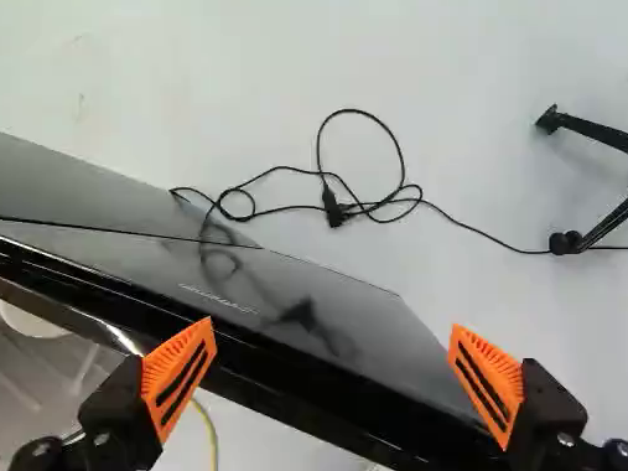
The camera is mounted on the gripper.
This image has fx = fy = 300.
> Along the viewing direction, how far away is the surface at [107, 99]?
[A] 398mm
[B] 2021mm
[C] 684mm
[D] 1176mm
[D] 1176mm
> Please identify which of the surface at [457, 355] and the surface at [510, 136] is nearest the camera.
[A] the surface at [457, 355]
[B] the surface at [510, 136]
[A] the surface at [457, 355]
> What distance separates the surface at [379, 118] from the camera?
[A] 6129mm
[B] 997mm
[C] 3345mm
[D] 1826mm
[B] 997mm
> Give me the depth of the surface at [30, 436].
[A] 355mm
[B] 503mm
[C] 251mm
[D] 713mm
[B] 503mm
